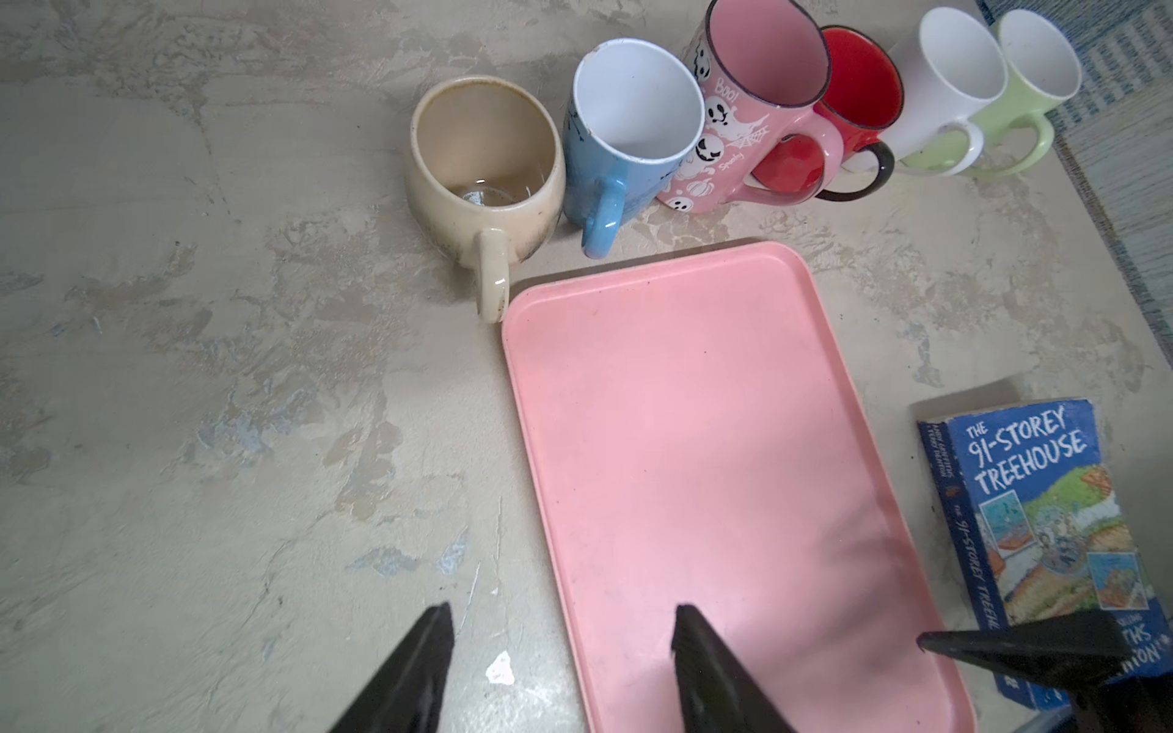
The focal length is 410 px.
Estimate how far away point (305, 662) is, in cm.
23.6
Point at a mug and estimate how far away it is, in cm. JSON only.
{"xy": [486, 169], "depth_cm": 30.8}
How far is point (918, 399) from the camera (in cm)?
36.0
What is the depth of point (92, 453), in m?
0.240
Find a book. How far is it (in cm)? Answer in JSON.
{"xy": [1040, 536], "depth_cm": 32.0}
